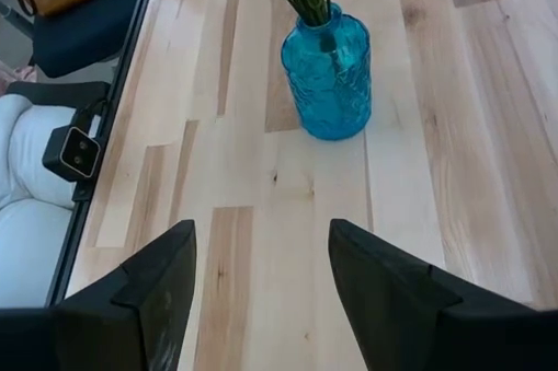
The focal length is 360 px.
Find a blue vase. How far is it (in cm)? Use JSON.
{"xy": [329, 58], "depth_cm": 23.9}
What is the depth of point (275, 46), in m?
0.391
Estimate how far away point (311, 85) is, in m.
0.255
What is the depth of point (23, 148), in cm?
63.6
